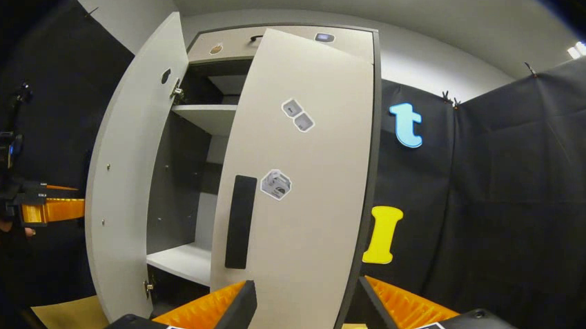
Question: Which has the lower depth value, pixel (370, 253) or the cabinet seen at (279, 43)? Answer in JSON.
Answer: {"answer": "cabinet seen at (279, 43)"}

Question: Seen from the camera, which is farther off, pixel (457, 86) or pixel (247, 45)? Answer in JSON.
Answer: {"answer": "pixel (457, 86)"}

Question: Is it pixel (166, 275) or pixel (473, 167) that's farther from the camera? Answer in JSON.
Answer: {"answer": "pixel (473, 167)"}

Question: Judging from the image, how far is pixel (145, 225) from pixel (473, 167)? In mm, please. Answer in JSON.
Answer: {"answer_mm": 1322}

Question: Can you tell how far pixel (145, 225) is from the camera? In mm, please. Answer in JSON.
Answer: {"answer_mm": 440}

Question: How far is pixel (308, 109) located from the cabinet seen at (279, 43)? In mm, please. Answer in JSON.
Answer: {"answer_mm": 188}

